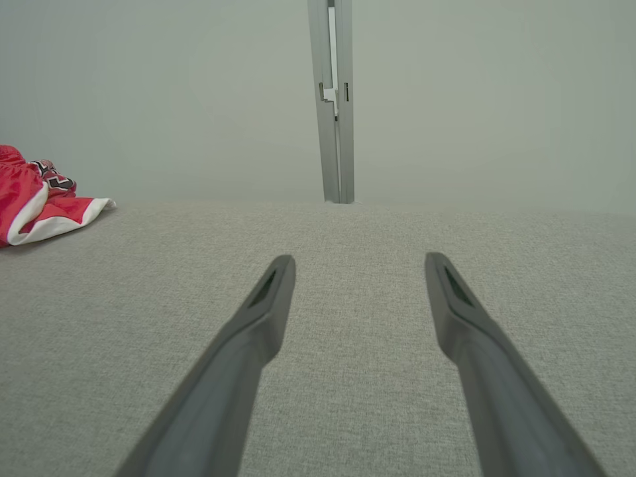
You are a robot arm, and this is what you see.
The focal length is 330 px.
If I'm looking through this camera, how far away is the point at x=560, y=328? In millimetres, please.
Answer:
237 mm.
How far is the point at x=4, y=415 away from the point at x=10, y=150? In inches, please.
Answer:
Around 17.8 in, point to point.
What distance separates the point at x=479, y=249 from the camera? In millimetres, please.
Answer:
The camera is 337 mm from the point at x=479, y=249.
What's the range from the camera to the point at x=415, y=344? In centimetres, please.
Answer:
Roughly 23.8 cm.
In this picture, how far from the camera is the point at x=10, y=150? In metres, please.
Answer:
The point at x=10, y=150 sits about 0.510 m away.
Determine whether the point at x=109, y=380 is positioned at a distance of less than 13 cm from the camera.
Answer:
nope
